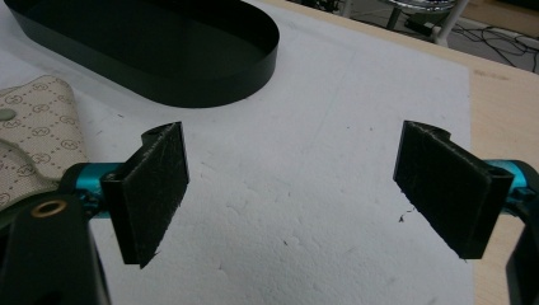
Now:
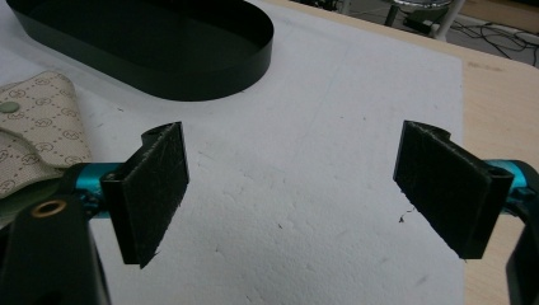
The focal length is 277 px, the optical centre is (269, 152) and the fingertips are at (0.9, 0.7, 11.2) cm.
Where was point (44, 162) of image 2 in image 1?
[41, 175]
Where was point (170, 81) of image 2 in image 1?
[173, 88]
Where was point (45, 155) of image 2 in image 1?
[42, 167]
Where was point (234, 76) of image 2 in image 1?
[238, 82]
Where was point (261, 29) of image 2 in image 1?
[266, 34]
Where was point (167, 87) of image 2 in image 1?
[169, 92]
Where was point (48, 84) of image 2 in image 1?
[46, 89]
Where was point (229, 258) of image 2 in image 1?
[232, 276]
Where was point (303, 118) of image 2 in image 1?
[308, 128]
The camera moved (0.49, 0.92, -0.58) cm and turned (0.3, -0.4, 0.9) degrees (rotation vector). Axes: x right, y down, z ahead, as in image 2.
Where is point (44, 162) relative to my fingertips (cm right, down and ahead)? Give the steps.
Match in image 1: (41, 175)
Lens distortion: small
Corrected for the turn = (41, 175) rotated by (-0.3, 0.4, -0.9) degrees = (45, 180)
Shift in y = 180 - 162 = 18 px
Pixels from centre = 180 - 152 = 28 px
Depth = (focal length · move down - pixels from centre · move ahead) / shift = (277 · 0.92 - 28 · (-0.58)) / 18 = (254.84 - (-16.24)) / 18 = 271.08 / 18 = 15.1 cm
Right of the camera = (x - centre x) · depth / focal length = (44 - 269) · 15.1 / 277 = -12.3 cm
Down from the camera = (y - centre y) · depth / focal length = (162 - 152) · 15.1 / 277 = 0.5 cm
From the fingertips = (right, down, depth) - fingertips = (-12.3, 0.5, 15.1) - (0.9, 0.7, 11.2) = (-13.2, -0.2, 3.9) cm
Would the fingertips close on that exact spot? no
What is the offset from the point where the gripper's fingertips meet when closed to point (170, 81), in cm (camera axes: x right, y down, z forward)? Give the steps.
Match in image 1: (173, 88)
Lens distortion: small
Corrected for the turn = (173, 88) rotated by (-0.3, 0.4, -0.9) degrees = (174, 91)
Shift in y = 91 - 81 = 10 px
Pixels from centre = 91 - 152 = -61 px
Depth = (focal length · move down - pixels from centre · move ahead) / shift = (277 · 0.92 - (-61) · (-0.58)) / 10 = (254.84 - 35.38) / 10 = 219.46 / 10 = 21.9 cm
Right of the camera = (x - centre x) · depth / focal length = (170 - 269) · 21.9 / 277 = -7.8 cm
Down from the camera = (y - centre y) · depth / focal length = (81 - 152) · 21.9 / 277 = -5.6 cm
From the fingertips = (right, down, depth) - fingertips = (-7.8, -5.6, 21.9) - (0.9, 0.7, 11.2) = (-8.7, -6.3, 10.7) cm
Would the fingertips close on that exact spot? no
